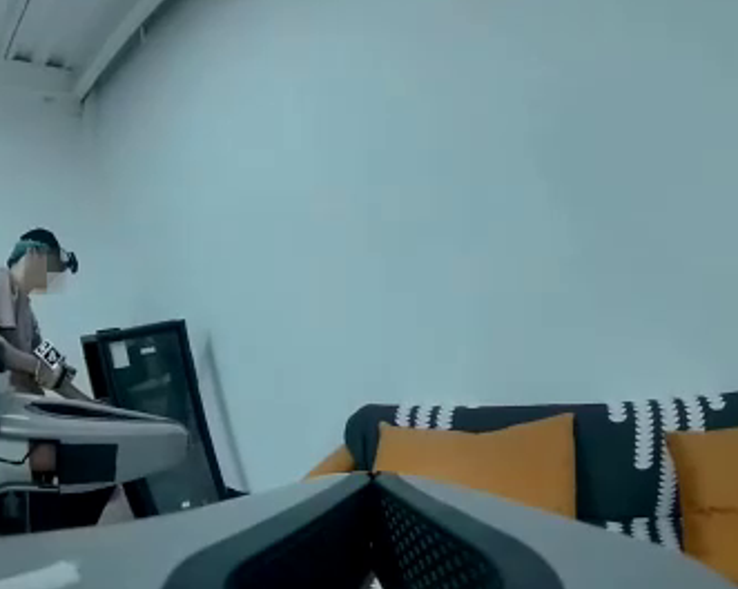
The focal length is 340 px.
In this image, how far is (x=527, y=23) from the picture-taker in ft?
2.404

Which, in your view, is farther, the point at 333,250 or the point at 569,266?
the point at 333,250

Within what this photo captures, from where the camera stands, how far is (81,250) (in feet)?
6.012

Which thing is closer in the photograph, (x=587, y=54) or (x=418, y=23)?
(x=587, y=54)

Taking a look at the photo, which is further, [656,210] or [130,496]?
[130,496]

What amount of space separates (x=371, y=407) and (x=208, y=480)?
95.3 centimetres

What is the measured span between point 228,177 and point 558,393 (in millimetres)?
1398

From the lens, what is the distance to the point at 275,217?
119.7 centimetres

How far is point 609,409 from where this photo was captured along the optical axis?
2.306ft

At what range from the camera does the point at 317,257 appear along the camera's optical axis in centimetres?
112.3

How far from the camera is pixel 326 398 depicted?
1.168m

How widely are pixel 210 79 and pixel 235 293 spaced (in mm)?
974

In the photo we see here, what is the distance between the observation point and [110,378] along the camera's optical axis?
46.50 inches

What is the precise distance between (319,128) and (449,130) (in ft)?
1.451

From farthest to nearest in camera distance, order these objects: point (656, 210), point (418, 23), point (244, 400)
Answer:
point (244, 400)
point (418, 23)
point (656, 210)

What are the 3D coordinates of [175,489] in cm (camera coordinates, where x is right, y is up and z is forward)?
(-89.9, -87.7, 127.8)

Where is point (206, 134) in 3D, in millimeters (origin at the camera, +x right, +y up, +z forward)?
(-712, 707, 1346)

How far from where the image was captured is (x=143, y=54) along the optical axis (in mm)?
1584

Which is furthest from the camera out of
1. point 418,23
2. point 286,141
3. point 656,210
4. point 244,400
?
point 244,400

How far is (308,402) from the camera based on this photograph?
3.974ft

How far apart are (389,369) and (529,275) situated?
504mm

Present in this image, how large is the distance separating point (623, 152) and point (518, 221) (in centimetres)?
31.5

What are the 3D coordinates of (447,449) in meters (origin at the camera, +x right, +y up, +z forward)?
(0.195, -0.387, 0.775)
